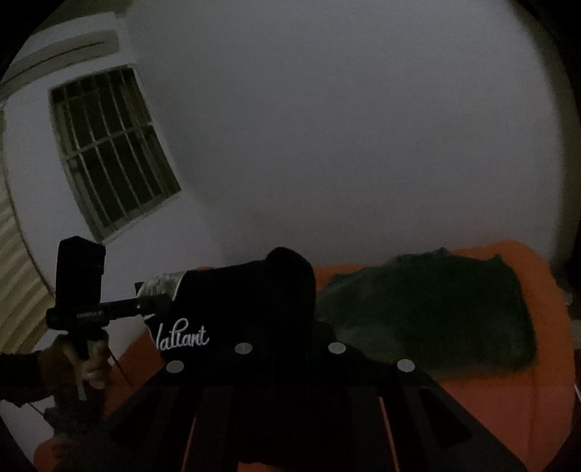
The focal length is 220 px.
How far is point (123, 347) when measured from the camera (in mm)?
439

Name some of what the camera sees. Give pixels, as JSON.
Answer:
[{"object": "folded dark green cloth", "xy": [436, 312]}, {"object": "barred window", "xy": [109, 153]}]

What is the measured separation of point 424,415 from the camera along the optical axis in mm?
46

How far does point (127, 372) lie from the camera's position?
13.96 inches

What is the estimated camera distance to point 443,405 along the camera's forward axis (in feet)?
0.156

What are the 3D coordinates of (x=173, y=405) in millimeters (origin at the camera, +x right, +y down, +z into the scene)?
(-38, 52, 52)

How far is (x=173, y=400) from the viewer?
5.4 cm

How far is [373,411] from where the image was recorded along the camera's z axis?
0.167 ft

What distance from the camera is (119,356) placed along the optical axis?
0.421 m

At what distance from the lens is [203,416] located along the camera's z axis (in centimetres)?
4.9
